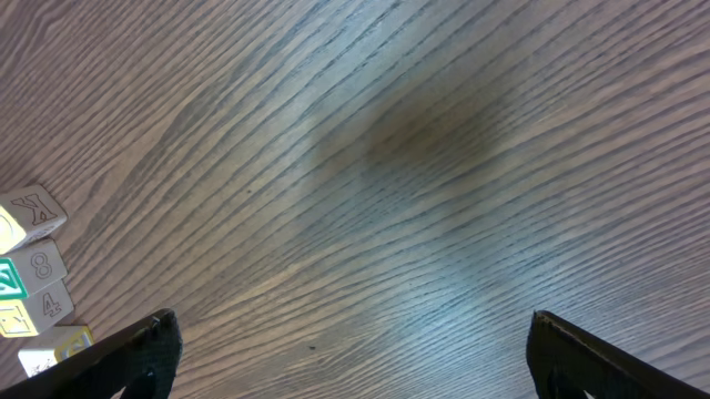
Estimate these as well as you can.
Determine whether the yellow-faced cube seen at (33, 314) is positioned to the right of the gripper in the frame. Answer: No.
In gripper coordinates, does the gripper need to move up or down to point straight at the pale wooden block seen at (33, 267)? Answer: Down.
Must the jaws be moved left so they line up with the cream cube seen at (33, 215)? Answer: Yes.
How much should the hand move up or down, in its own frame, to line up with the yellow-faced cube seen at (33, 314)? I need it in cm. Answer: Down by 10.5 cm.
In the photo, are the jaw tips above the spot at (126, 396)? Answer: Yes.
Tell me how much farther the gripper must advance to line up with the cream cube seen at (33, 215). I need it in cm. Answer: 13.3 cm.
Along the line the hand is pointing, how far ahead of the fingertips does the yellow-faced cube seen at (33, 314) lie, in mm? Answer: 119 mm.
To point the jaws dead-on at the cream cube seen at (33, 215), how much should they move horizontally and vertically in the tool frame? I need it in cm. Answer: Left by 20.8 cm, then down by 3.6 cm.
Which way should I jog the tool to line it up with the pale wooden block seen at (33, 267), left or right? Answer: Left.
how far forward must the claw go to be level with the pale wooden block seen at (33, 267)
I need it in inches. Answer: 5.1 in.
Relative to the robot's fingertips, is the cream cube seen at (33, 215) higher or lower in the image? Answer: Higher.
